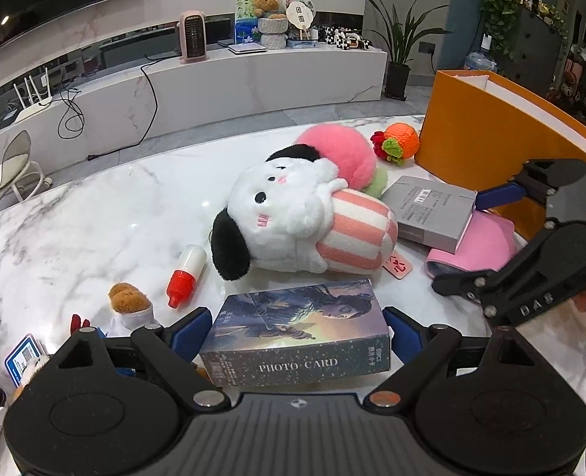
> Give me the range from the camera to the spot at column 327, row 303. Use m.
0.140 metres.
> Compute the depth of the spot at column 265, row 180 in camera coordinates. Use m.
0.178 metres.
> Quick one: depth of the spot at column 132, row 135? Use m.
1.122 metres.
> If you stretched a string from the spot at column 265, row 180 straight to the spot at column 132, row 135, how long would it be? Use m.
1.235 metres.
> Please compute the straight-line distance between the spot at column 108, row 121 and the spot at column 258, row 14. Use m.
0.828 metres.
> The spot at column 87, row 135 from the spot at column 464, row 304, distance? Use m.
1.385 metres.
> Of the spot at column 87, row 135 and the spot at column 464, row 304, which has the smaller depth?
The spot at column 464, row 304.
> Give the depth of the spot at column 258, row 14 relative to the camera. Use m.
1.107 metres.
